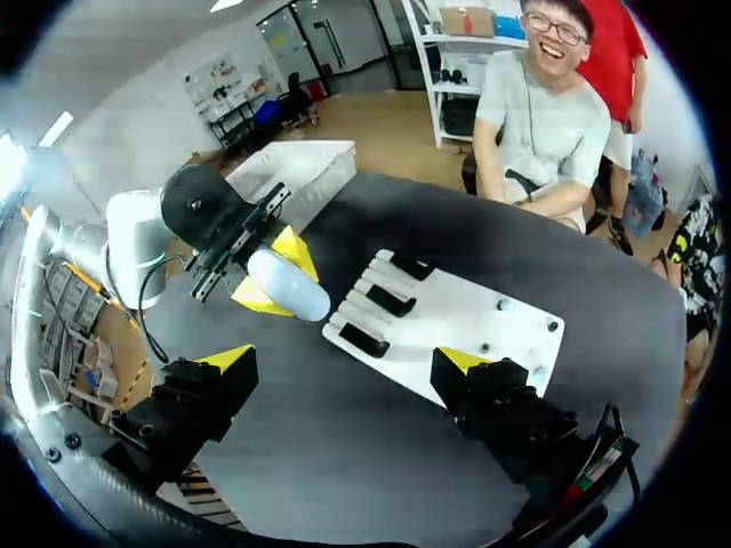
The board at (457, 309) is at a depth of 28 cm.
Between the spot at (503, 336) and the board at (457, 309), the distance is 7 cm.
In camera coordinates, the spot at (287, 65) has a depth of 331 cm.
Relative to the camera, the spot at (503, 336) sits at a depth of 24 cm.
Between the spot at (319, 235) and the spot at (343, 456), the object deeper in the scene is the spot at (319, 235).
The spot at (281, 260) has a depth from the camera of 13 cm.
